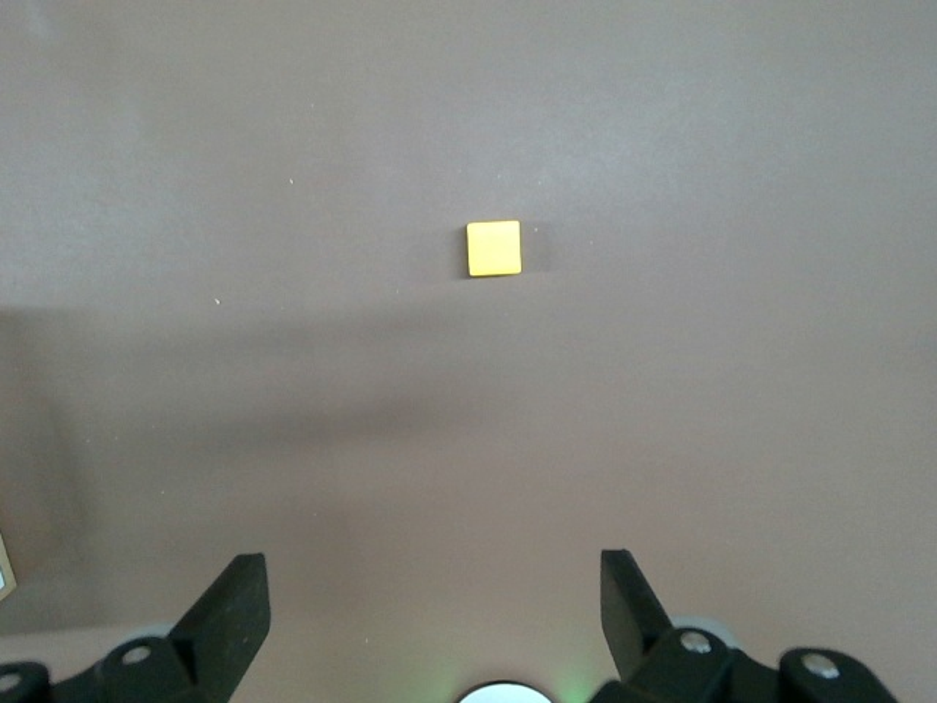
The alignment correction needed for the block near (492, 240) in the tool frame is 1.4 in right and 4.8 in up.
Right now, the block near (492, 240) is 16.5 in from the gripper tips.
